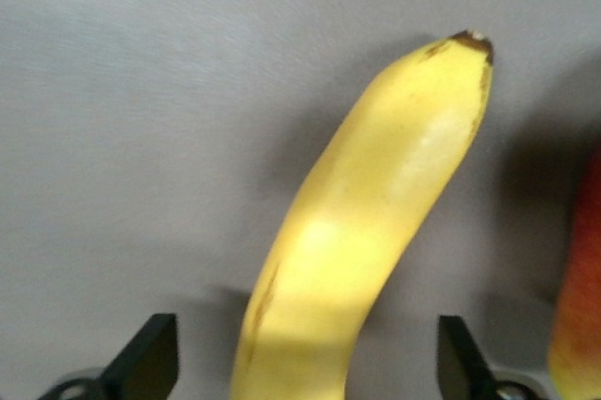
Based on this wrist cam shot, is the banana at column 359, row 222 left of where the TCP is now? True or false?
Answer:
false
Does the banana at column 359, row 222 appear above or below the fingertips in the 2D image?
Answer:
above
